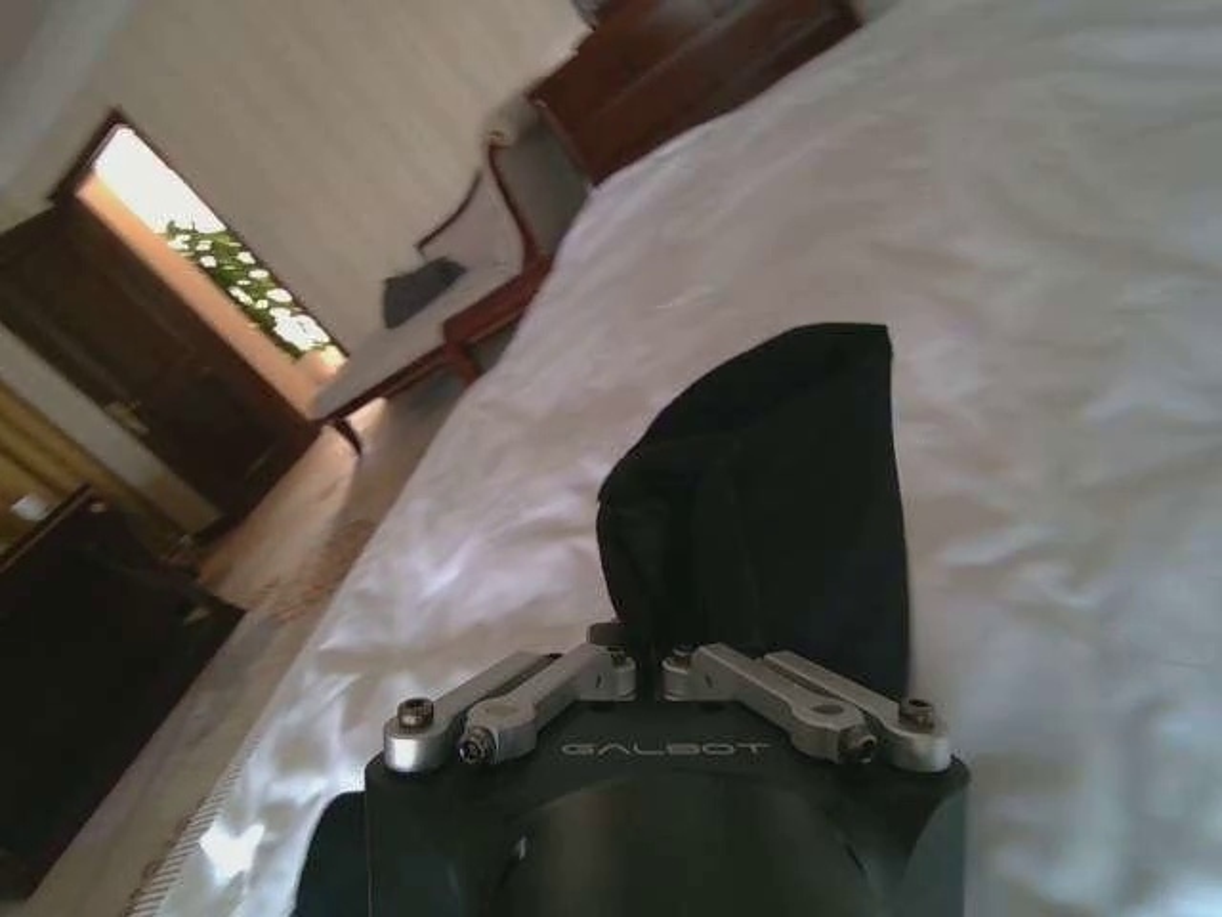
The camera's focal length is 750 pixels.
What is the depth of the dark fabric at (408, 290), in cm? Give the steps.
Real span ≈ 42.1 cm
Endpoints: (384, 308), (451, 260)
Apparent span = √((451 − 384)² + (308 − 260)²) = 82 px
Distance from the camera = focal length × real span / apparent span = 750 × 42.1 / 82 = 385.1 cm
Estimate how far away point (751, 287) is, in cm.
73.4
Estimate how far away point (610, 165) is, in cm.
300.2
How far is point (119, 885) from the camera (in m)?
2.04
